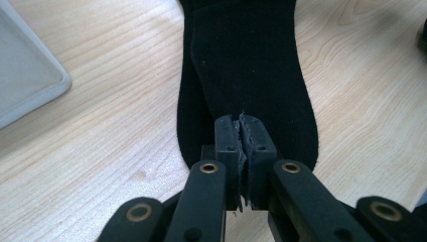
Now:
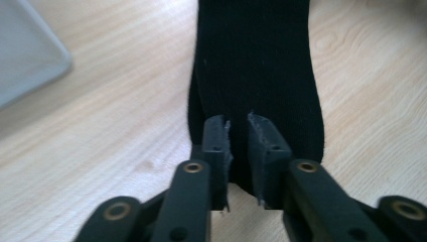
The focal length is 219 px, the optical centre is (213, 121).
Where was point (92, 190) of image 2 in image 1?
[91, 198]
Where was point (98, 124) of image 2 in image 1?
[96, 138]
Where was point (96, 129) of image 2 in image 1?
[94, 143]
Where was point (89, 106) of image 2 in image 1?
[87, 122]
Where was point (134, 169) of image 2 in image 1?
[129, 178]
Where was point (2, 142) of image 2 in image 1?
[9, 157]
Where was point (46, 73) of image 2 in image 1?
[48, 93]
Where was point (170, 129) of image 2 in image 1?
[161, 141]
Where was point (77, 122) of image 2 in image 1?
[76, 137]
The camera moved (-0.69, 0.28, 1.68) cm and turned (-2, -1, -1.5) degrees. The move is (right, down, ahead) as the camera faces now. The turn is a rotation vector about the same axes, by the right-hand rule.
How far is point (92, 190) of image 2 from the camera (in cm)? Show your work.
In image 1: (91, 198)
Lens distortion: small
Corrected for the turn = (91, 198) rotated by (2, 1, 1.5) degrees = (95, 186)
Disparity in y = 186 - 190 = -4 px, too small to triangulate
Depth by eye ≈ 12.1 cm
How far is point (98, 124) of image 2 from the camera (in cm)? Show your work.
In image 1: (96, 138)
Lens distortion: small
Corrected for the turn = (96, 138) rotated by (2, 1, 1.5) degrees = (101, 127)
Disparity in x = 101 - 98 = 3 px, too small to triangulate
Depth by eye ≈ 13.6 cm
